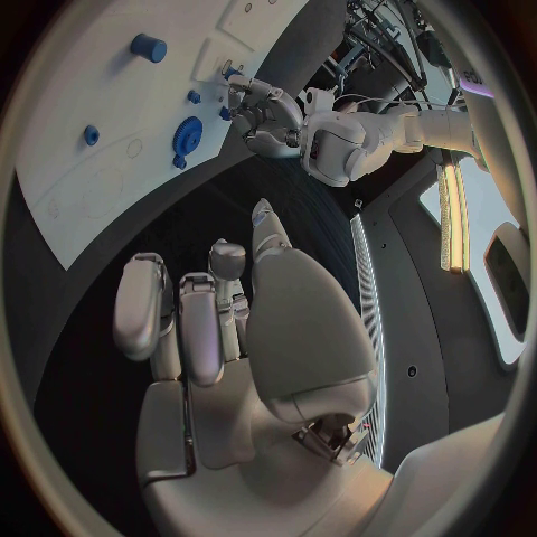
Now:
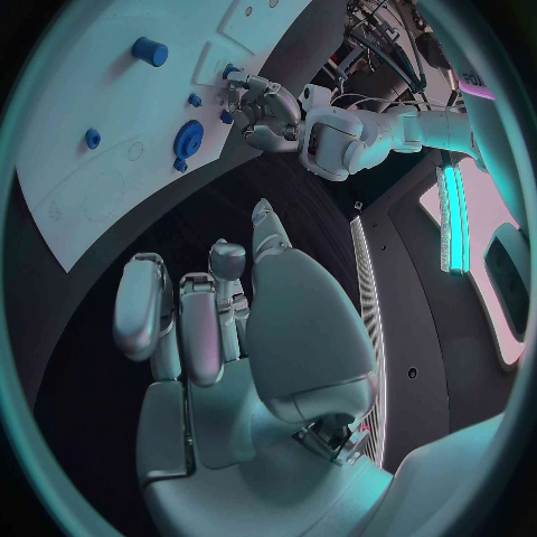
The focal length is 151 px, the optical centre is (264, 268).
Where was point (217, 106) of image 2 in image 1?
[216, 103]
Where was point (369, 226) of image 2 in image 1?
[369, 224]
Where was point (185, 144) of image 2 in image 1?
[184, 141]
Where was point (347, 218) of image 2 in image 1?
[347, 216]
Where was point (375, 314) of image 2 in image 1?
[375, 314]
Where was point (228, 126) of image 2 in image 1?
[228, 123]
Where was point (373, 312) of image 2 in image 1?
[373, 312]
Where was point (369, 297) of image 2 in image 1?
[369, 296]
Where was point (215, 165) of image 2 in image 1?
[215, 161]
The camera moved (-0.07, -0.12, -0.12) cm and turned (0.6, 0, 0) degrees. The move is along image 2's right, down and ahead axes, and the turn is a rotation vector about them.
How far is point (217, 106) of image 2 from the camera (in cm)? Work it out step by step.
Match in image 1: (216, 103)
Lens distortion: too large to triangulate
Depth by eye ≈ 20.9 cm
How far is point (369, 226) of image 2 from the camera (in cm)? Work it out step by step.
Match in image 1: (369, 224)
Lens distortion: too large to triangulate
Depth by eye ≈ 211.2 cm
